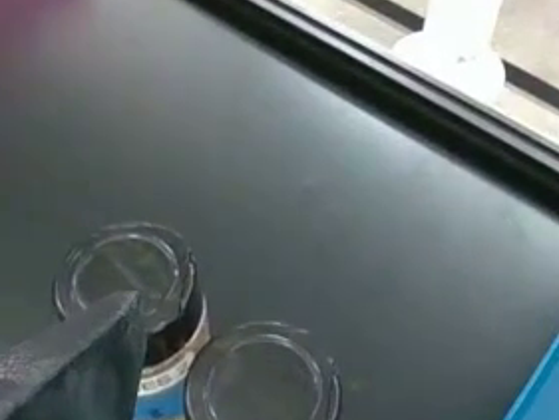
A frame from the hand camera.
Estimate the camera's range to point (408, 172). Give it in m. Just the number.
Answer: 0.365
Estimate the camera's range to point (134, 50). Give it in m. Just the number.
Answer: 0.427
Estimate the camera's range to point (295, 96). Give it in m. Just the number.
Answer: 0.402
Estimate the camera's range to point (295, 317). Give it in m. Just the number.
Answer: 0.308
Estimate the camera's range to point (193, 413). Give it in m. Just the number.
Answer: 0.176
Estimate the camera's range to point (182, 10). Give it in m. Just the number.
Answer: 0.455
